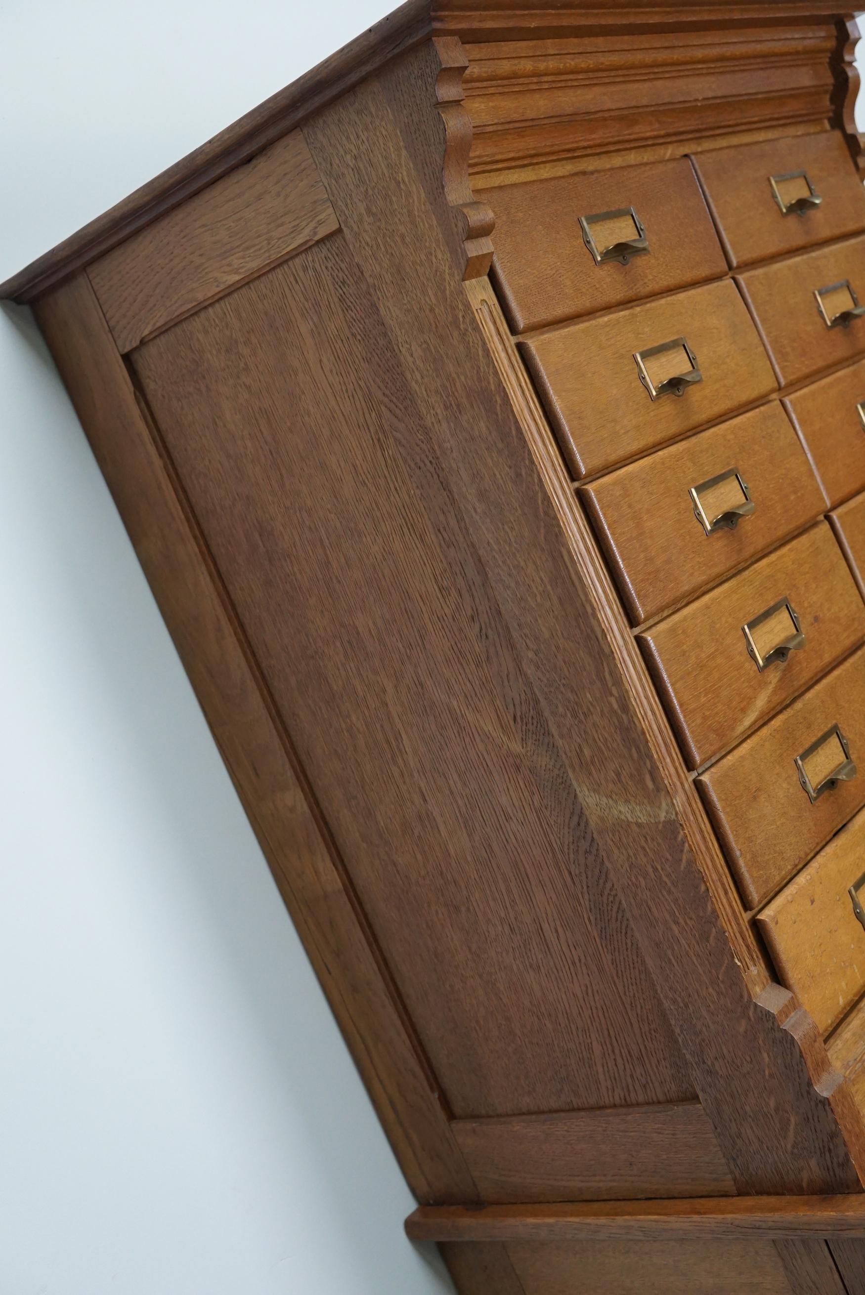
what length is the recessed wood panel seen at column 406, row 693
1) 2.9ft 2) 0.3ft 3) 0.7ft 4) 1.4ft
1
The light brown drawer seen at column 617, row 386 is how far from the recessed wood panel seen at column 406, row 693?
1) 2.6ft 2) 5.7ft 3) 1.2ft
3
